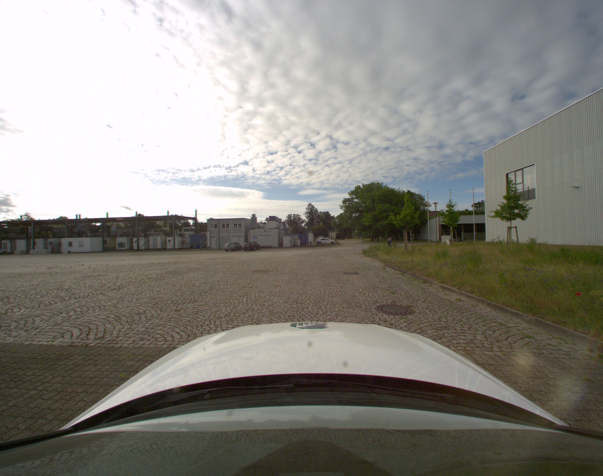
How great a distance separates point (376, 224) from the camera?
202 feet

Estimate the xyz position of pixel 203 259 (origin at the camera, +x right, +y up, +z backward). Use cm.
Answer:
(-834, -188, -1835)

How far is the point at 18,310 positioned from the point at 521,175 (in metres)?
44.4

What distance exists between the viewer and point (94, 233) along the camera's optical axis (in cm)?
5078

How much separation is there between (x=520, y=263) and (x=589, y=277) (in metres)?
4.72

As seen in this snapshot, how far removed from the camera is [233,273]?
403 inches

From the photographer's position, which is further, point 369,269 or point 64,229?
point 64,229

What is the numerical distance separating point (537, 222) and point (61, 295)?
40.6 m

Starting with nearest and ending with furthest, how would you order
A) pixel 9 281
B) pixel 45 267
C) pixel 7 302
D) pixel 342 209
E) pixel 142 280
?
pixel 7 302 → pixel 142 280 → pixel 9 281 → pixel 45 267 → pixel 342 209

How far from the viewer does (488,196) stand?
34876 millimetres

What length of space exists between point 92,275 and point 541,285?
1674cm

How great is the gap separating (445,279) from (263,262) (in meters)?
11.0

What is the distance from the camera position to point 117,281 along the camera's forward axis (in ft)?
28.2

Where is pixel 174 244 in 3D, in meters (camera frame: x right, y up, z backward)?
(-26.41, -1.50, -45.35)

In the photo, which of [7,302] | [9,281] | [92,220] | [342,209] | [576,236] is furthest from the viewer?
[342,209]

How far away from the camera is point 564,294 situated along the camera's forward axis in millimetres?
3893

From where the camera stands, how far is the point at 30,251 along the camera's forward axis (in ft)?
138

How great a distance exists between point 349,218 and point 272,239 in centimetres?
3004

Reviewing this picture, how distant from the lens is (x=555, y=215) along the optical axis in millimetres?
24963

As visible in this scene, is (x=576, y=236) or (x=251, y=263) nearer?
(x=251, y=263)

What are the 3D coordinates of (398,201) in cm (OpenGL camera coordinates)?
(2214, 836, -5383)

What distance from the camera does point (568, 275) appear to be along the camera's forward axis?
463 centimetres
